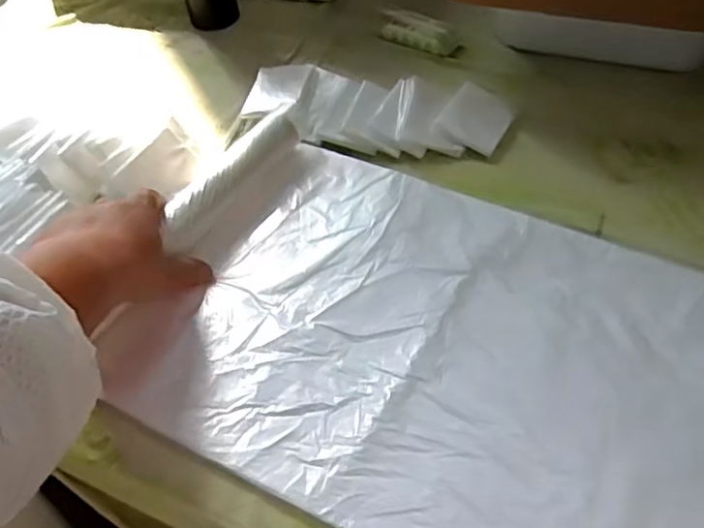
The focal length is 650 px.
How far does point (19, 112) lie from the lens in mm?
679

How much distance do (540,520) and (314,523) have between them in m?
0.143

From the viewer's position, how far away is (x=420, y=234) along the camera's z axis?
1.845 feet

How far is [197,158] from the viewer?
624mm

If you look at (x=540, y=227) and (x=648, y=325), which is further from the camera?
(x=540, y=227)

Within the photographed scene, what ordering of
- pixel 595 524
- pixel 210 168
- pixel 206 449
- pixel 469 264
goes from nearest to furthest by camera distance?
pixel 595 524 → pixel 206 449 → pixel 469 264 → pixel 210 168

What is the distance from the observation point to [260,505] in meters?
0.431

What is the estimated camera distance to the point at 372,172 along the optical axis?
0.614 m

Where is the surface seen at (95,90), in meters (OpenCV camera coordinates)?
(-0.285, -0.193, 0.716)

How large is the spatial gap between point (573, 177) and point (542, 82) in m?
0.157

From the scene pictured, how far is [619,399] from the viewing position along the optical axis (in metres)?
0.460

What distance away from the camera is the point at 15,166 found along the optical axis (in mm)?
591

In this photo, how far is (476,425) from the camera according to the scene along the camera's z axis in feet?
1.493

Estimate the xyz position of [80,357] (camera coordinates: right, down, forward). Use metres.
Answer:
(-0.152, 0.052, 0.368)

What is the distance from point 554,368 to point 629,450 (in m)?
0.073

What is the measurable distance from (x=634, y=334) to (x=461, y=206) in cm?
18.0

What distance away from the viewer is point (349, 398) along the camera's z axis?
0.473 metres

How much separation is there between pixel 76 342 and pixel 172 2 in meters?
0.650

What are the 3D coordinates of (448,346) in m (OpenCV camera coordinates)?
(0.074, 0.062, 0.495)

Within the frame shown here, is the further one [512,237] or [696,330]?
[512,237]

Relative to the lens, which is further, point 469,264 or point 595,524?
point 469,264

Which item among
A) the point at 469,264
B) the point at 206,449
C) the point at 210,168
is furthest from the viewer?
the point at 210,168

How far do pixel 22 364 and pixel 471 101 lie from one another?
0.487m
